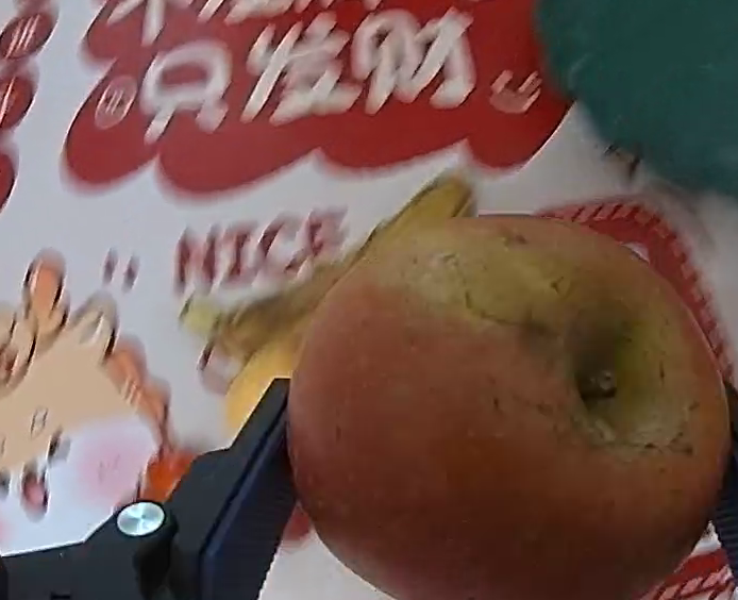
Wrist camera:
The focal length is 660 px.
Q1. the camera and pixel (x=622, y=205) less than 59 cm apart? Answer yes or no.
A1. Yes

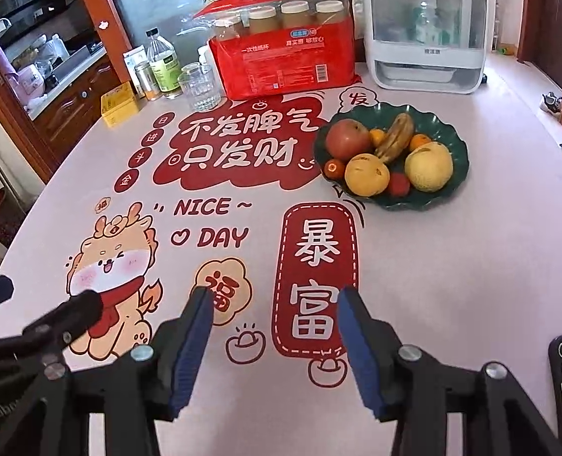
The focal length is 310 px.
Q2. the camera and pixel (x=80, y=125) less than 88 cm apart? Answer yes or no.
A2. No

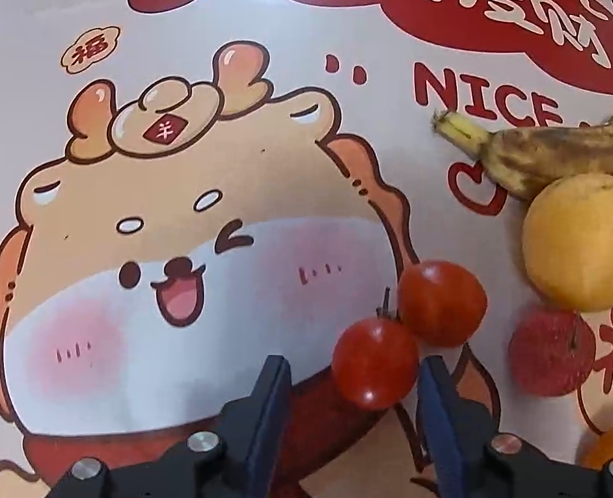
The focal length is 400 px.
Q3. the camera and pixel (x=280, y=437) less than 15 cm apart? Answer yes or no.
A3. Yes

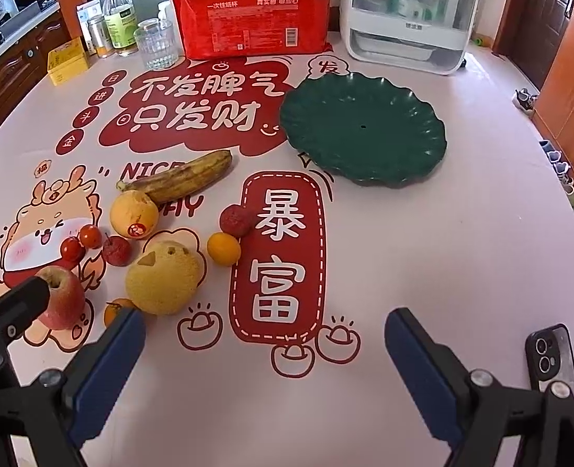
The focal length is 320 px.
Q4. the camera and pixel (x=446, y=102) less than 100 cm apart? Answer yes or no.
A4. Yes

